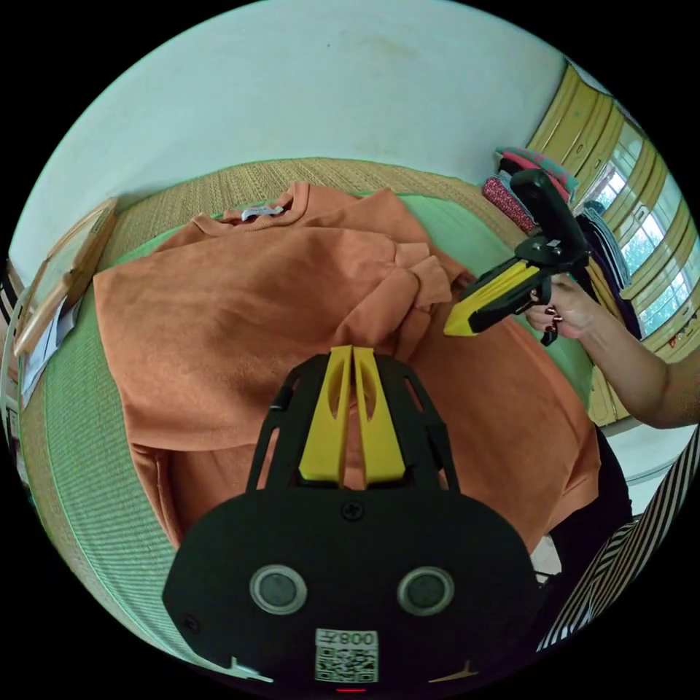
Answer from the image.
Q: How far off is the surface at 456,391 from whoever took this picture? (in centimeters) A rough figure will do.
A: 20 centimeters
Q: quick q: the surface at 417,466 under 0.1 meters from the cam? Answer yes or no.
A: yes
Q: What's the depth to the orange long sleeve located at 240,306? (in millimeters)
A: 151 millimeters
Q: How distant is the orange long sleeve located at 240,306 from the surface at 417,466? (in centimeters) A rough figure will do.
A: 16 centimeters
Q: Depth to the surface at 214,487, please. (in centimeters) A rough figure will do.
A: 12 centimeters
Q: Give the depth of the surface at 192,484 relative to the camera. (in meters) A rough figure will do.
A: 0.11 meters
